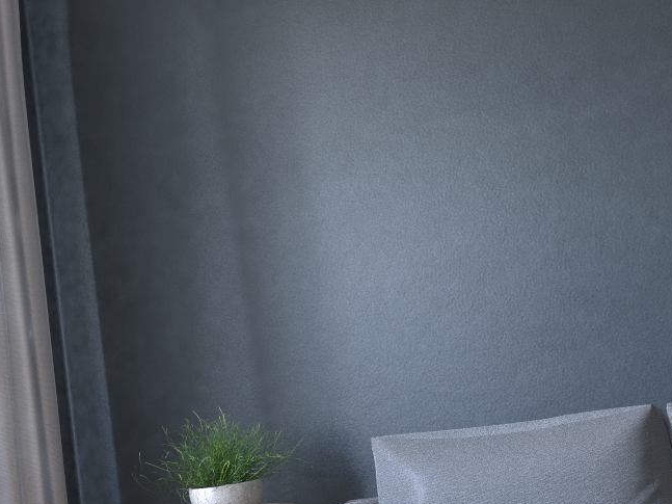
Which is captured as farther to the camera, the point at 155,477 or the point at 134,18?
the point at 134,18

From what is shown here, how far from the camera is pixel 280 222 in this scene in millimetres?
3341

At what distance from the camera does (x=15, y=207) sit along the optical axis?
11.2 feet

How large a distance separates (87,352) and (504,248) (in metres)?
1.73

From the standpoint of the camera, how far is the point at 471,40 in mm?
3093

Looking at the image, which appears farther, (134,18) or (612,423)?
(134,18)

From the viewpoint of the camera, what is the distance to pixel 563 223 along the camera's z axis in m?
2.90

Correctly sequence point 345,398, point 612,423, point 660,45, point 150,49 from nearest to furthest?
point 612,423, point 660,45, point 345,398, point 150,49

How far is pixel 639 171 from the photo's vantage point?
2817 millimetres

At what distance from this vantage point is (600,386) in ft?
9.19

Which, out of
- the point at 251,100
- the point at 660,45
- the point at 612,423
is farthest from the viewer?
the point at 251,100

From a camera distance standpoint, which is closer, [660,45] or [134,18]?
[660,45]

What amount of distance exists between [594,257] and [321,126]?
107 centimetres

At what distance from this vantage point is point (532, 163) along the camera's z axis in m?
2.96

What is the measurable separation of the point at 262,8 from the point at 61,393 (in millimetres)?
1673

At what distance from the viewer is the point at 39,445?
3.18 m

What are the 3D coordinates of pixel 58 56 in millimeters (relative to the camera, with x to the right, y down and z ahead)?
(-1126, -790, 3856)

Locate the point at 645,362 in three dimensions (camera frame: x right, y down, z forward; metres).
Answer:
(0.94, 0.33, 2.75)

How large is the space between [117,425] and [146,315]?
45cm

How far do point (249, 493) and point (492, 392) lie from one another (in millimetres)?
838

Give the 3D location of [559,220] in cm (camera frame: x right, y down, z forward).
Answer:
(71, -10, 291)

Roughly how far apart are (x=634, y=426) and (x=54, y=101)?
2.64m

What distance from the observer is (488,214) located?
3009 millimetres
